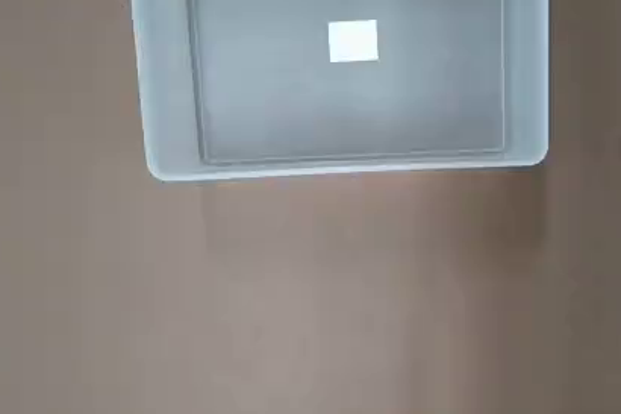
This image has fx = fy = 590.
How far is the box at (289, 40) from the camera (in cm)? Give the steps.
True size ≈ 32.9 cm
Edge pixels: (135, 40), (547, 40)
Apparent size = 547 - 135 = 412 px
Distance from the camera = focal length * true size / apparent size = 590 * 32.9 / 412 = 47.1 cm
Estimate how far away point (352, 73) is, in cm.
55.8
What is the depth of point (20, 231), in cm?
58.0
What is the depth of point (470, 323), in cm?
59.2
